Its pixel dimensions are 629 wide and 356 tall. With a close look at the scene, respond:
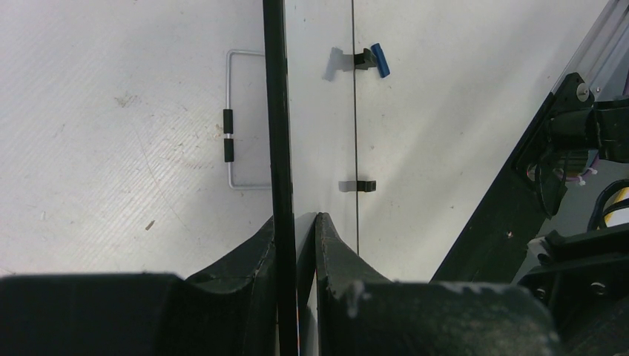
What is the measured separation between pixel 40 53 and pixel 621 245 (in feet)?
1.49

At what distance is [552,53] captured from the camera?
19.77 inches

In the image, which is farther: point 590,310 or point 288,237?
point 590,310

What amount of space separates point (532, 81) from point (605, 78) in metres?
0.17

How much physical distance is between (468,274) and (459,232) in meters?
0.07

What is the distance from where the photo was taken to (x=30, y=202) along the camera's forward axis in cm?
30.1

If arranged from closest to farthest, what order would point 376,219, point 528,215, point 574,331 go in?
point 574,331 → point 376,219 → point 528,215

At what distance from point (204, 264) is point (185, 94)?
0.19 meters

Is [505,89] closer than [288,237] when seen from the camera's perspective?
No

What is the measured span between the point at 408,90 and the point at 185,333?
0.43m

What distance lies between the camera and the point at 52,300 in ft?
0.10

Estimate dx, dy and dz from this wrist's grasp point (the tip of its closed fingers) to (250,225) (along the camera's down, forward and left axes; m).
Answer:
(0.033, 0.221, 0.067)

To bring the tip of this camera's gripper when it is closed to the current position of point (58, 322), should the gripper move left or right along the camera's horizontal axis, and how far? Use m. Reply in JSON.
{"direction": "left", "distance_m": 0.020}

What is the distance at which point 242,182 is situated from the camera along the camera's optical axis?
363 mm

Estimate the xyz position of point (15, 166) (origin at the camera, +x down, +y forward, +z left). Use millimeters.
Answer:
(-14, 296, 277)

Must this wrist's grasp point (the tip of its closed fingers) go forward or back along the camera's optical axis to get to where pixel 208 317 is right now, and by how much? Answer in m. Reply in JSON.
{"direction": "back", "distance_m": 0.102}

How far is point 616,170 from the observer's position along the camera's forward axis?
57.3 cm

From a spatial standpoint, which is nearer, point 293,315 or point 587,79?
point 293,315

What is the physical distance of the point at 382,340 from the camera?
0.03 metres

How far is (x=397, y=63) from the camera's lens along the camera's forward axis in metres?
0.42

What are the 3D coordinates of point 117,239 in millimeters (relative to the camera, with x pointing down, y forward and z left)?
(59, 327, 201)

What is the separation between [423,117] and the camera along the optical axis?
43.4 centimetres

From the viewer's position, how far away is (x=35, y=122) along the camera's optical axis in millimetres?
298

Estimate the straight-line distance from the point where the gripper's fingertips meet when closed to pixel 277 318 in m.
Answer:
0.06

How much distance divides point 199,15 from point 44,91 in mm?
165

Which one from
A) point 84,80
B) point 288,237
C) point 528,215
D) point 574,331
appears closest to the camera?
point 288,237

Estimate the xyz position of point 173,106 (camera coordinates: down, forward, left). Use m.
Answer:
(-0.079, 0.335, 0.145)
